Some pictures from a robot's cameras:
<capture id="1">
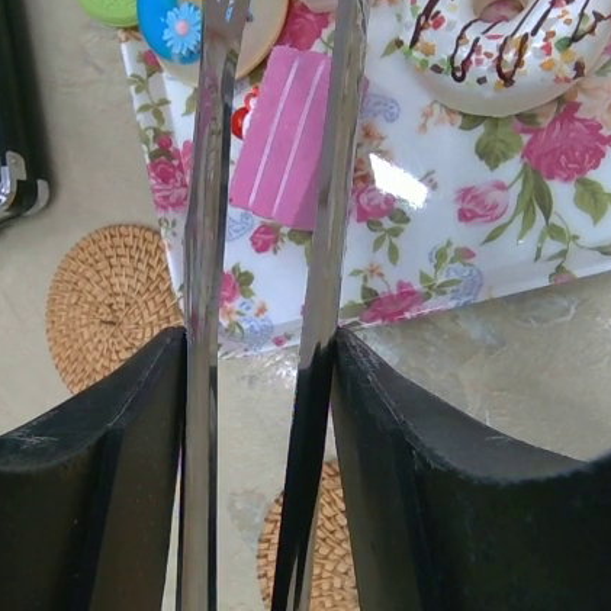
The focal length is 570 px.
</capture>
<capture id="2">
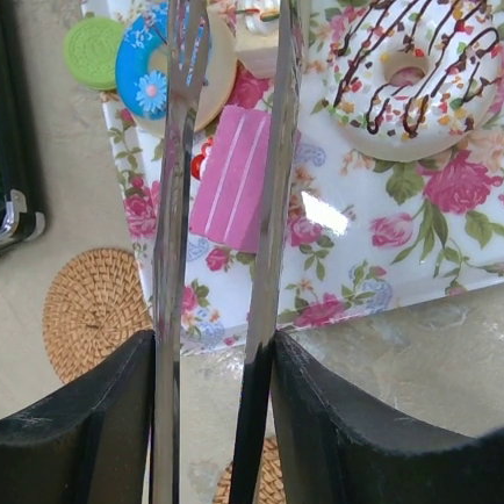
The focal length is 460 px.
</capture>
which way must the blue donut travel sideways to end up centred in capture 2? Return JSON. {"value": "right"}
